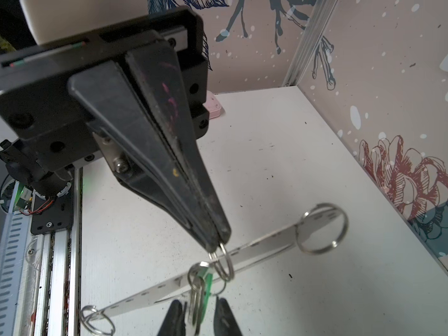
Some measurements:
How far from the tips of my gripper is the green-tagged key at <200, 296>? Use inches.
approx. 0.2 inches
